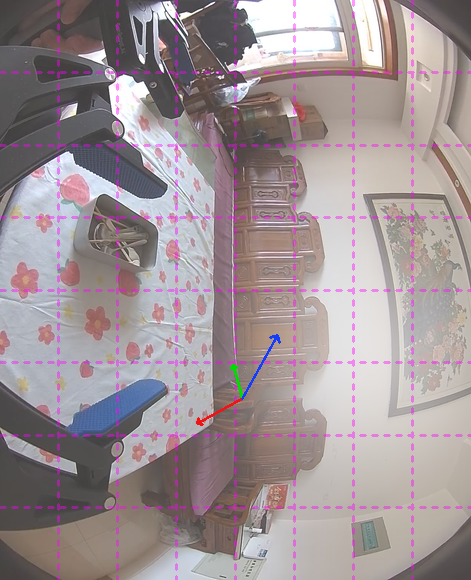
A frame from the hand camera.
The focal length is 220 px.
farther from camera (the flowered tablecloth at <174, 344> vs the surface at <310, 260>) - The surface at <310, 260>.
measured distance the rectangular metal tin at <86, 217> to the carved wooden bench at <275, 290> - 1.37m.
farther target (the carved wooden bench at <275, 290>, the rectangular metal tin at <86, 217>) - The carved wooden bench.
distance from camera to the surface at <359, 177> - 1.61m.
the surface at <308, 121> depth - 1.66m.
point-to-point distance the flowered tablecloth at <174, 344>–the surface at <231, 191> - 1.48m.
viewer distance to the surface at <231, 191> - 1.74m.
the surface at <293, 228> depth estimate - 1.66m.
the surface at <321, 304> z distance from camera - 1.48m.
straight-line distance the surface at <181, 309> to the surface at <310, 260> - 1.19m.
